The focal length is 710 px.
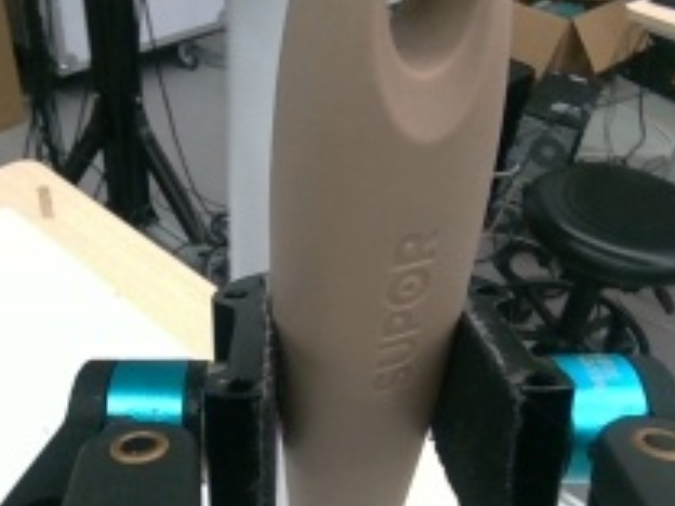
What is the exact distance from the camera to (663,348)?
1567 millimetres

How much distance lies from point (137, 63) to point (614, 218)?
1002mm

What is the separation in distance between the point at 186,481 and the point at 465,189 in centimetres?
4.4

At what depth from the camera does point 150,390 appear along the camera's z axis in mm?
80

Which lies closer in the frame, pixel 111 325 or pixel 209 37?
pixel 111 325

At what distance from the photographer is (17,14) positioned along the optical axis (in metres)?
2.072

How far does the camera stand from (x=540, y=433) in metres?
0.076

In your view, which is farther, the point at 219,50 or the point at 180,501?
the point at 219,50

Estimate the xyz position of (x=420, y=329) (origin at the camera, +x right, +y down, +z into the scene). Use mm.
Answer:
(10, 10, 89)

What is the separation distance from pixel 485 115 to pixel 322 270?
25 mm

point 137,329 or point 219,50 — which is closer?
point 137,329

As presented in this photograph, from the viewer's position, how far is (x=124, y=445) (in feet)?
0.224

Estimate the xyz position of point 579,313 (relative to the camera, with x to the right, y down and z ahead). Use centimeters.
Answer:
(43.6, 11.1, 131.4)

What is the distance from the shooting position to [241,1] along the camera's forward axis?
0.374 feet

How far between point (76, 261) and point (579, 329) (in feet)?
3.237

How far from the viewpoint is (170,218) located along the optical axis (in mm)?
1743

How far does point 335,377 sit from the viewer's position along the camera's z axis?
0.090 meters

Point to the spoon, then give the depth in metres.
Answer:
(374, 241), 0.080 metres
